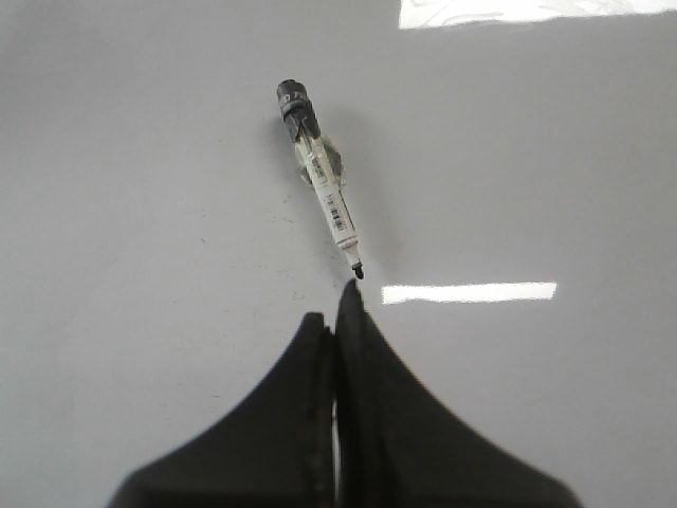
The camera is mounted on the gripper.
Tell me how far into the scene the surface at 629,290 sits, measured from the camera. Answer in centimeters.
33.3cm
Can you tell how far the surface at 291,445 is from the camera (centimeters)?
6.3cm
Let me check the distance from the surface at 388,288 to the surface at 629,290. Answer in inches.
6.0in
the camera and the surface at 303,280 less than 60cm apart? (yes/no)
yes
